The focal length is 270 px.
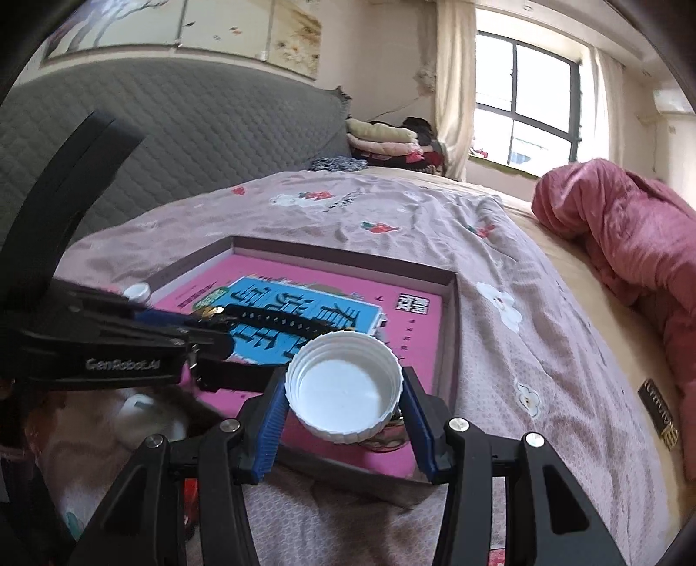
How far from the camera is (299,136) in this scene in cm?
117.3

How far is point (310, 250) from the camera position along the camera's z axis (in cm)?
31.9

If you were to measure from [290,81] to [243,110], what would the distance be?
480 mm

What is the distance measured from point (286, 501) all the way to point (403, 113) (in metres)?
2.975

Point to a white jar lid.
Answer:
(344, 388)

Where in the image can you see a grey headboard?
(174, 126)

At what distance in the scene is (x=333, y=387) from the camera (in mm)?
115

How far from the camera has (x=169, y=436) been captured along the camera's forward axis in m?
0.126

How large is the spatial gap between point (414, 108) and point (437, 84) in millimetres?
379

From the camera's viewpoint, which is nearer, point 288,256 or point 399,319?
point 399,319

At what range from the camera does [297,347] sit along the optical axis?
205mm

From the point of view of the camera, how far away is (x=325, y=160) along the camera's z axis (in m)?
1.341

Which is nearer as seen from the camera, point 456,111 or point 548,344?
point 548,344

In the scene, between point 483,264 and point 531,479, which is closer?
point 531,479

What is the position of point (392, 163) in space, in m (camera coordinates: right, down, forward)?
(0.328, -0.991, 1.677)

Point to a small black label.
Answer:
(659, 414)

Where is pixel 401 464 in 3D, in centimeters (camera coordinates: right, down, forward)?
(3.1, 8.7, 12.5)

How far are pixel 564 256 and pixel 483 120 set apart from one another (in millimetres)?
3048

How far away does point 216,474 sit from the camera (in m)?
0.055

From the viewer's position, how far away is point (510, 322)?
0.260 m
